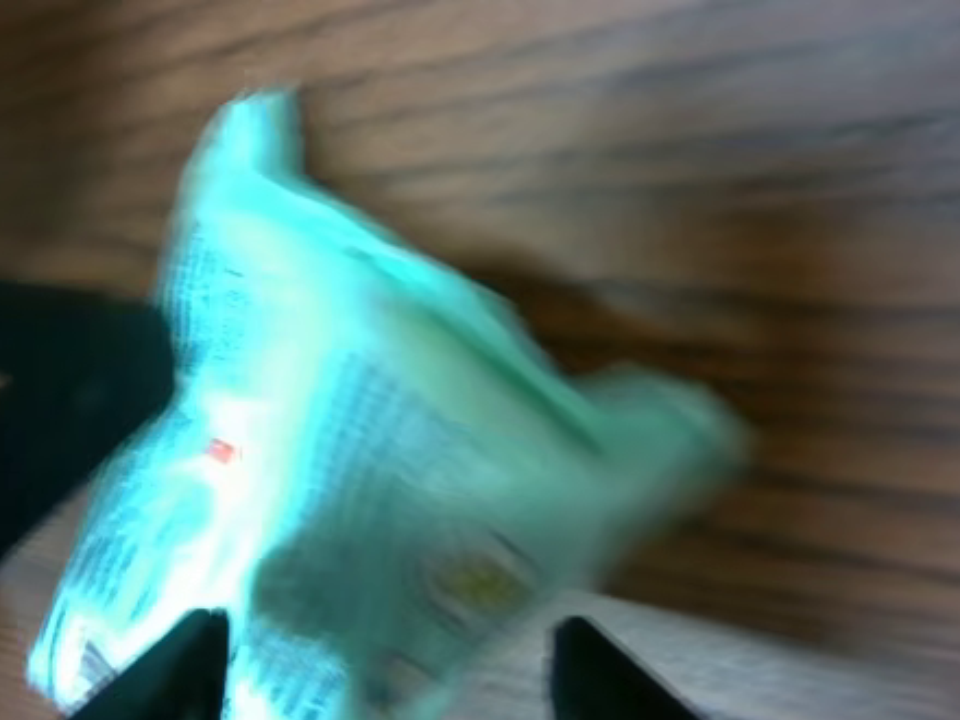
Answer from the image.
[request] How far the fingers are from the green packet? Tell me briefly.
[reply] Estimated at 23 mm.
